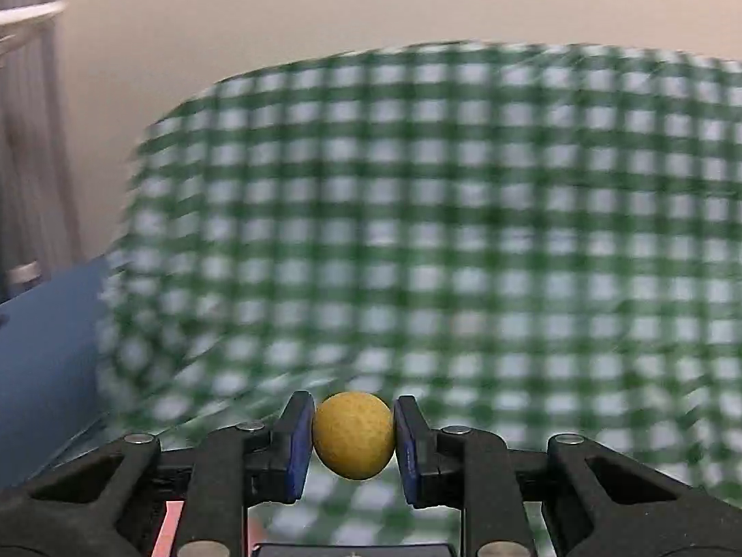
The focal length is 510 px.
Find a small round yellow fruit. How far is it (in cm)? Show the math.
Position in the image: (352, 435)
Endpoints: (353, 390), (353, 480)
Size in the image = 480 - 390 = 90 px
Actual size ≈ 2.4 cm
Distance from the camera = focal length · actual size / size in the image = 510 · 2.4 / 90 = 13.6 cm
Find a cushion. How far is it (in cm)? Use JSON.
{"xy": [7, 376], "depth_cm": 42.6}
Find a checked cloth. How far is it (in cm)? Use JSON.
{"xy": [531, 240], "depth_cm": 65.8}
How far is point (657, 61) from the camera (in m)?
0.590
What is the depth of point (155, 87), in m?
0.937
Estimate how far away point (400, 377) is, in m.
0.644
